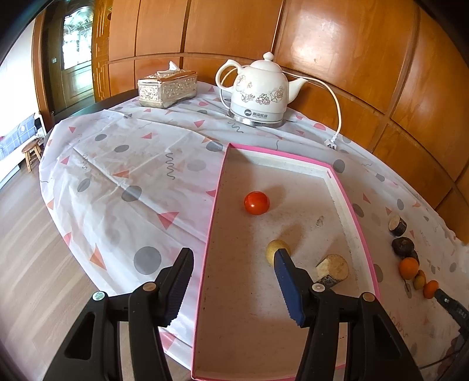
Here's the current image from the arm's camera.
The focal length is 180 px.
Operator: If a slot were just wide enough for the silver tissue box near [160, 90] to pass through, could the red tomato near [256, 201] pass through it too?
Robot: Yes
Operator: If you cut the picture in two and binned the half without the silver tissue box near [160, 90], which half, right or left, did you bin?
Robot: Right
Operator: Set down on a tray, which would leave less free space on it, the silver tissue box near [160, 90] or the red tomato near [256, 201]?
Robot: The silver tissue box
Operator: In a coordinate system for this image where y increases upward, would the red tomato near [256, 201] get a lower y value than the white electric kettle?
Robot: Yes
